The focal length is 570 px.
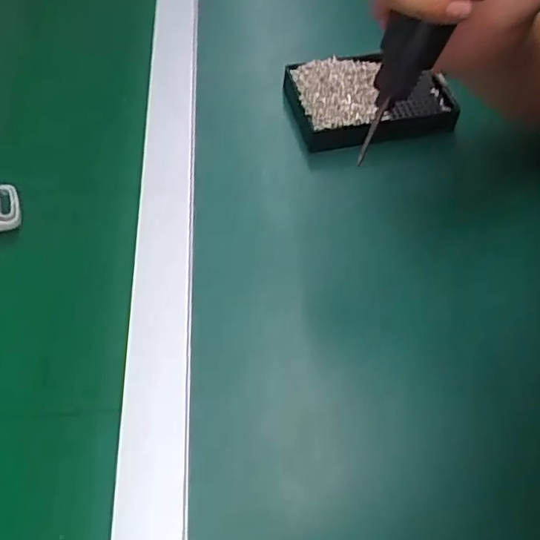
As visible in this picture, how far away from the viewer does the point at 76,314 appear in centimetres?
49.0

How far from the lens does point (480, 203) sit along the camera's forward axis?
1.656 feet

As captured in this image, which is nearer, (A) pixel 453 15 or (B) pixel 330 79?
(A) pixel 453 15

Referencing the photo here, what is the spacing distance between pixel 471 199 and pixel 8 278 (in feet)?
1.30

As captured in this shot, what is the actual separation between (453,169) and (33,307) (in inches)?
14.70

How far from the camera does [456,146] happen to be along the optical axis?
49.7cm

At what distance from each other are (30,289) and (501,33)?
38.8 cm

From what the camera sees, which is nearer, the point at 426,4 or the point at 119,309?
the point at 426,4

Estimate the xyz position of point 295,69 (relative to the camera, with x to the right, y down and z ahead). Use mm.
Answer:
(23, -179, 507)

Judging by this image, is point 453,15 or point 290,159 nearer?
point 453,15

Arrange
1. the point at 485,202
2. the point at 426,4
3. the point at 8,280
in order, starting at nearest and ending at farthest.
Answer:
1. the point at 426,4
2. the point at 8,280
3. the point at 485,202

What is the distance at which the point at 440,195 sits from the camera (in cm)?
49.8

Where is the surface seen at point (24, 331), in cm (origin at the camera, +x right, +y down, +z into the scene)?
(-20.1, 5.1, 46.5)

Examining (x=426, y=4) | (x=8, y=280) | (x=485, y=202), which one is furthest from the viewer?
(x=485, y=202)

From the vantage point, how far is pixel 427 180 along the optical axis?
49.1cm

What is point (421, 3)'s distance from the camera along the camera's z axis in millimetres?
268

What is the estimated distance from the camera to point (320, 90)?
49.5 centimetres

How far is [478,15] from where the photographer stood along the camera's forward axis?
0.28 m

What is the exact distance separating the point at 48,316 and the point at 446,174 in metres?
0.36

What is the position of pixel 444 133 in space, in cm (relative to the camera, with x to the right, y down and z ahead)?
(15.5, -12.1, 50.4)

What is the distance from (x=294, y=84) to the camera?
50.0 centimetres

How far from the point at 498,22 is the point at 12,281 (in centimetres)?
39.2

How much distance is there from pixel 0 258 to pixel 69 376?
0.11 m
